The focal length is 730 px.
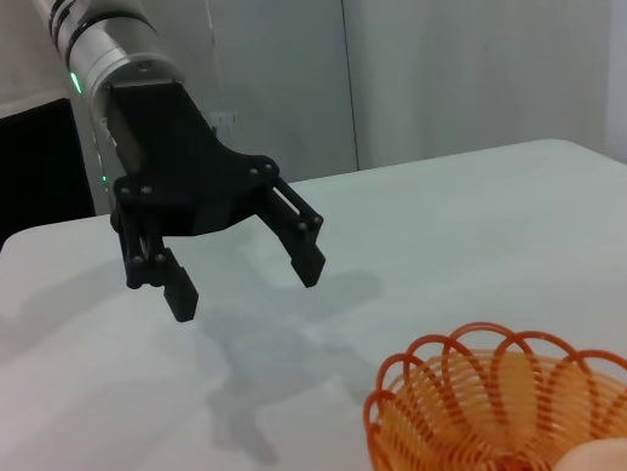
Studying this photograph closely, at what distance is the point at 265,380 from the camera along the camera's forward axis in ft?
1.46

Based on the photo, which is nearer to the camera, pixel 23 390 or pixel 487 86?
pixel 23 390

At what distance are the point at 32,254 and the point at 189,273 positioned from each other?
6.14 inches

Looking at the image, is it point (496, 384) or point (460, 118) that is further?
point (460, 118)

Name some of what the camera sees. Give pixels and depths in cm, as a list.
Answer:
- basket [515,408]: 31.8 cm

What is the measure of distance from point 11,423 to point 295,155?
53.18 inches

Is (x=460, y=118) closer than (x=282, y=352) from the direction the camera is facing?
No

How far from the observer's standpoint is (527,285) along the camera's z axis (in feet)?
1.73

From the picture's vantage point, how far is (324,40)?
1620 millimetres

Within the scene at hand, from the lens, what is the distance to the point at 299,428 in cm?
40.1

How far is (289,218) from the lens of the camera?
36.5 cm

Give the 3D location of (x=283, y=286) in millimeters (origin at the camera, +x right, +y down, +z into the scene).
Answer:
(-22, 38, 553)

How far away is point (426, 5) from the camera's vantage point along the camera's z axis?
1179 mm

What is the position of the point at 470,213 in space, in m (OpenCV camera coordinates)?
(0.140, -0.020, 0.654)

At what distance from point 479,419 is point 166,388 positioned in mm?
205

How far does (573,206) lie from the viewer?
65.1 cm

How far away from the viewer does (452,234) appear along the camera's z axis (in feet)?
2.03

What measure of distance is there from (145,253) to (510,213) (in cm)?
40.5
